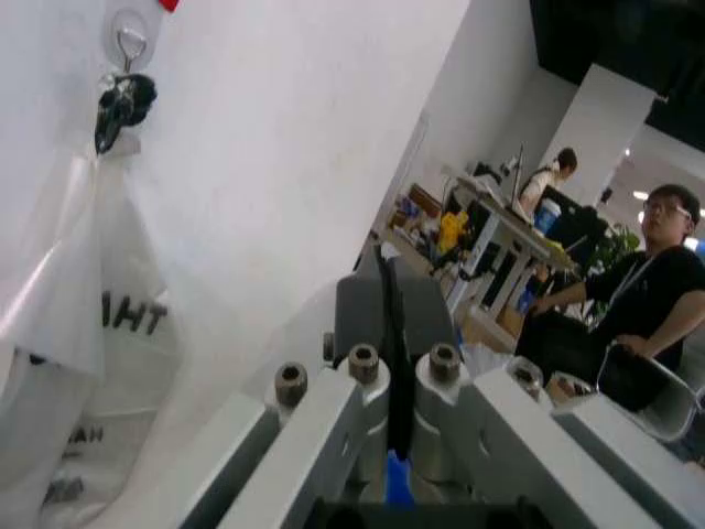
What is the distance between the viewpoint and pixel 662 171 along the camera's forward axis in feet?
15.067

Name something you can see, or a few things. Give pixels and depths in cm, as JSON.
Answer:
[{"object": "wall", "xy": [275, 133], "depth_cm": 44.2}]

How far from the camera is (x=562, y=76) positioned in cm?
505.3

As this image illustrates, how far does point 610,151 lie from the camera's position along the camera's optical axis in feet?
14.908

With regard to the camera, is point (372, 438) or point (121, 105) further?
point (121, 105)

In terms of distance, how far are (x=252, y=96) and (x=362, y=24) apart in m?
0.181

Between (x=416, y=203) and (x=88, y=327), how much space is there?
4393mm

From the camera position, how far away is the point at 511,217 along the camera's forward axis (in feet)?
5.403

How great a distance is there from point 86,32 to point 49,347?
0.195 m

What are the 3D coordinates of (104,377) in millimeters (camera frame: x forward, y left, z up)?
(363, 257, -86)

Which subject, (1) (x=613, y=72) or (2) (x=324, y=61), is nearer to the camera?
(2) (x=324, y=61)

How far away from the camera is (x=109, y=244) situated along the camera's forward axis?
0.331 m

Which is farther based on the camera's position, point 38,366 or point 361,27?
point 361,27

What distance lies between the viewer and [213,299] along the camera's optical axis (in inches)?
19.00

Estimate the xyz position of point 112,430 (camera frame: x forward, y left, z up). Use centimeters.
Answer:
(43.2, 29.6, -15.1)

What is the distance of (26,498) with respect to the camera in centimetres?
34.0

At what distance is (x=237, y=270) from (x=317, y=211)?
0.155m

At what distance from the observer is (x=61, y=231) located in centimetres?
28.7
